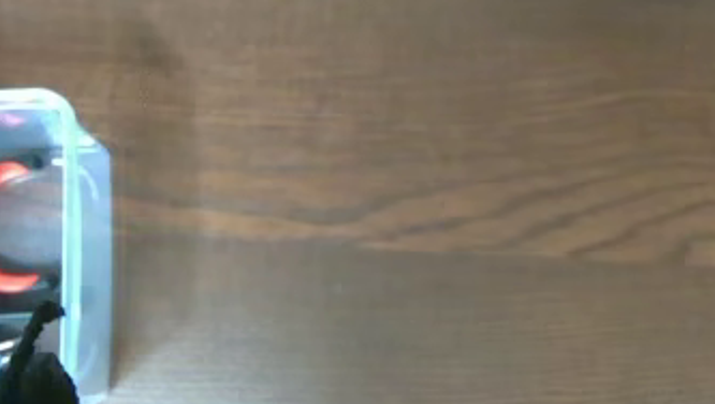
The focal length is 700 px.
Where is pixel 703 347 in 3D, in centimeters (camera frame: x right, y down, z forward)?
(23.3, 9.7, 45.9)

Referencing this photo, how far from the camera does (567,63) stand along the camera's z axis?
0.485 m

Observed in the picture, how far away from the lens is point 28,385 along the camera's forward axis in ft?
0.293

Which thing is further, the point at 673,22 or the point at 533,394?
the point at 673,22

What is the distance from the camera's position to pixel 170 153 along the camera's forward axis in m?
0.474

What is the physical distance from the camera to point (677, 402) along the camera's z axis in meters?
0.454

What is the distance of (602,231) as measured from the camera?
468 mm

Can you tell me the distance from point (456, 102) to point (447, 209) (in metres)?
0.076

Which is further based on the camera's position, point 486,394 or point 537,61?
point 537,61

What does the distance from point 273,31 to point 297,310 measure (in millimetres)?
192

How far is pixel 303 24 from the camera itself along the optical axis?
0.487 m

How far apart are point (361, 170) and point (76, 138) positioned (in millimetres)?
180

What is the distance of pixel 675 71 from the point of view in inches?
19.05

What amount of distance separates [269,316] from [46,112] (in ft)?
0.598

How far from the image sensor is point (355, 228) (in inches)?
18.42

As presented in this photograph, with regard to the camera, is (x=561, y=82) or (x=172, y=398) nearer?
(x=172, y=398)

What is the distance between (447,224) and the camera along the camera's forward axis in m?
0.469

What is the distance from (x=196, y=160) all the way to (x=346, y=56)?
12.4 cm

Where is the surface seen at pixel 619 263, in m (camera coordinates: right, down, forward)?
(0.179, 0.042, 0.466)

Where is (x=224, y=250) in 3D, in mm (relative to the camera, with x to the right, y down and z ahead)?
(-86, 31, 466)

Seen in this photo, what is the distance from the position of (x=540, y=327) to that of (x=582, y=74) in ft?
0.590
